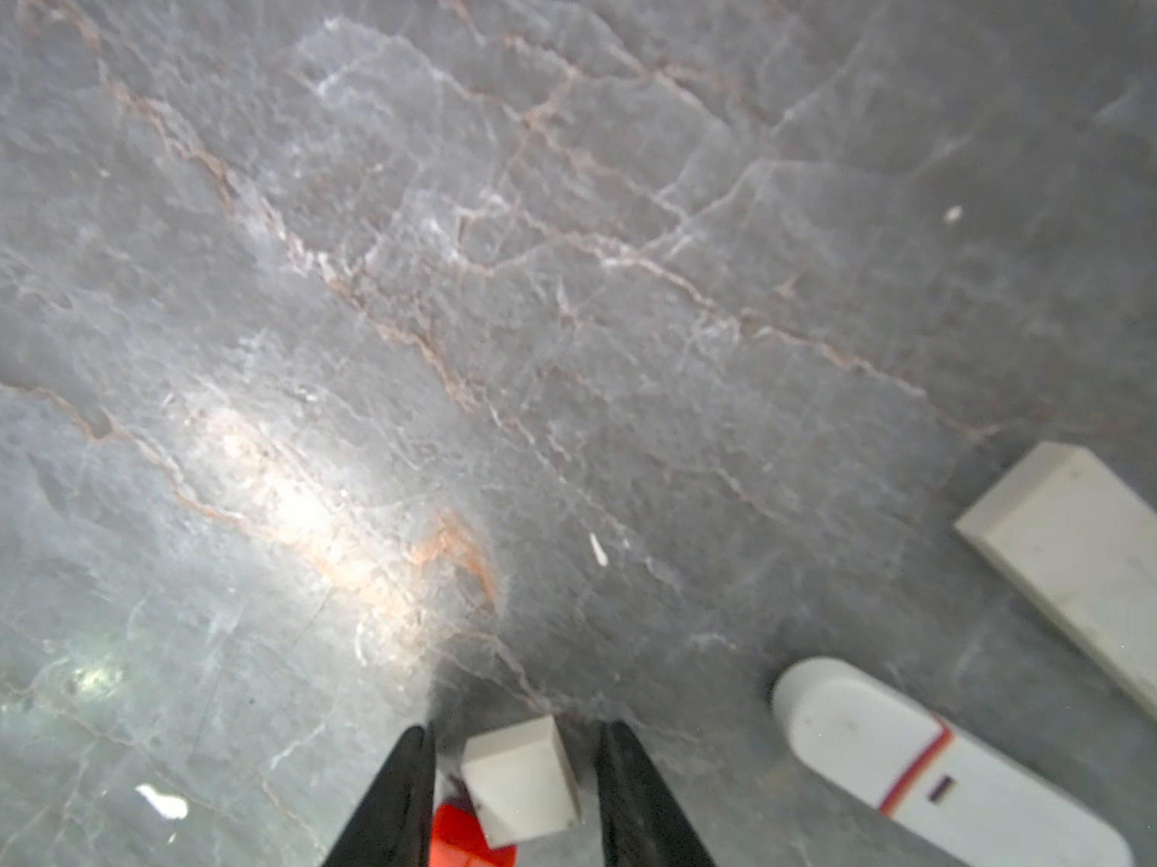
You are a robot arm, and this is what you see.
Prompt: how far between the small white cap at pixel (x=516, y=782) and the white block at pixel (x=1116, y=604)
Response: ~9.7 centimeters

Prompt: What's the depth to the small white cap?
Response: ~9.2 centimeters

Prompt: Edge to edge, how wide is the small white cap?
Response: ~1.9 centimeters

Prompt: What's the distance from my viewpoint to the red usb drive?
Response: ~9.6 centimeters

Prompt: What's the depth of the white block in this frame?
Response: ~7.6 centimeters

